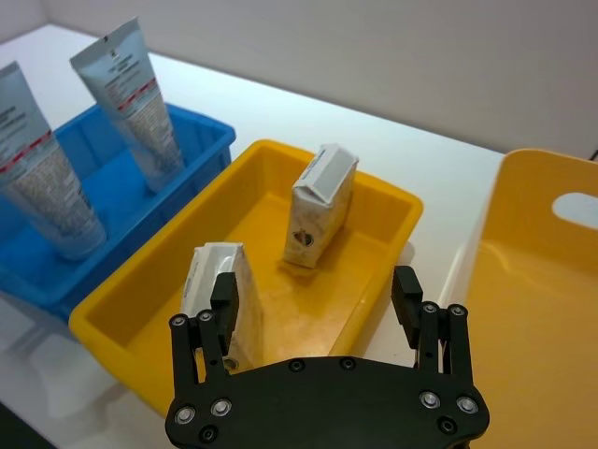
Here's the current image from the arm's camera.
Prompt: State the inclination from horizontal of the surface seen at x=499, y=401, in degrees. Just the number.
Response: 0

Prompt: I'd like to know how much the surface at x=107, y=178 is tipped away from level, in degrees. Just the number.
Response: 3

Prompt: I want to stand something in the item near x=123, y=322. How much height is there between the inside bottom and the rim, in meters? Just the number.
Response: 0.068

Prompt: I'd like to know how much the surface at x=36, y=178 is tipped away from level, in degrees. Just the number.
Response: 79

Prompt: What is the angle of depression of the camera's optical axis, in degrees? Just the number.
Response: 51

